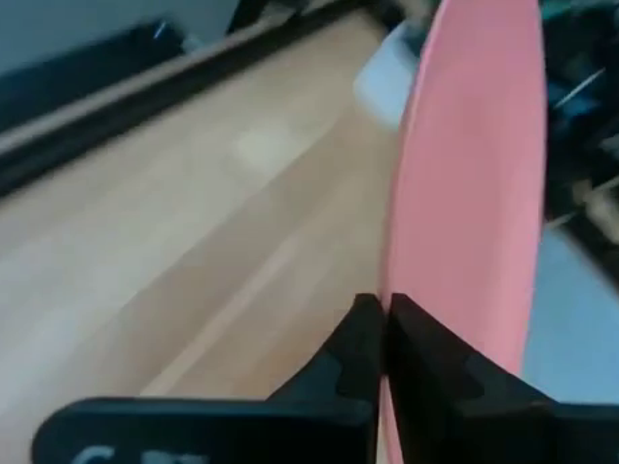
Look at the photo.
Determine whether the spot at pixel 4,424 is positioned farther from the camera than the spot at pixel 199,194. (yes/no) -> No
More than 10 in between the camera and the spot at pixel 611,378? (yes/no) -> Yes
Less than 50 in between the lens and the spot at pixel 540,272? (yes/no) -> Yes
How far into the scene is the spot at pixel 233,316, counting from the camera? -> 12.3 in
Who's farther from the camera here, the spot at pixel 226,367 or the spot at pixel 421,268? -> The spot at pixel 226,367
How far does the spot at pixel 199,194 sit from the spot at pixel 226,367? -> 5.1 in
Could you tell me how far apart the spot at pixel 4,424 and the spot at pixel 233,316 really are? -> 5.4 in
Say how far the spot at pixel 611,378 is from the spot at pixel 421,268. -> 22.9 in
